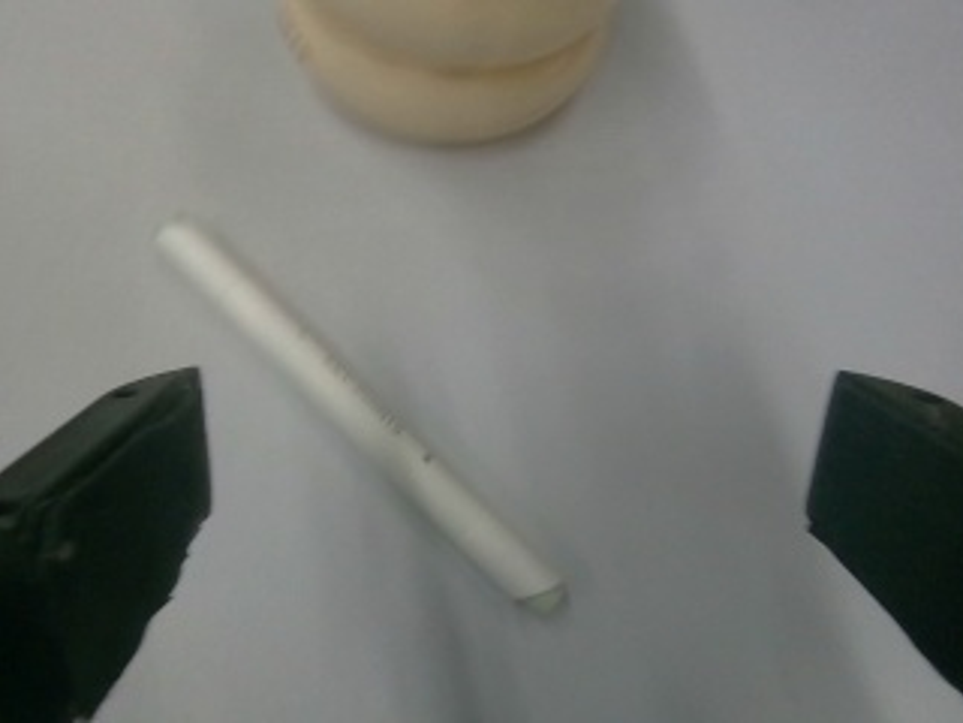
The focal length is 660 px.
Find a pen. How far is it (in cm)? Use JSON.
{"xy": [362, 414], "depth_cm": 17.9}
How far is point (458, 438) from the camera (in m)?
0.184
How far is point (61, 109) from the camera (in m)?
0.200
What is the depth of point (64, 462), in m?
0.064
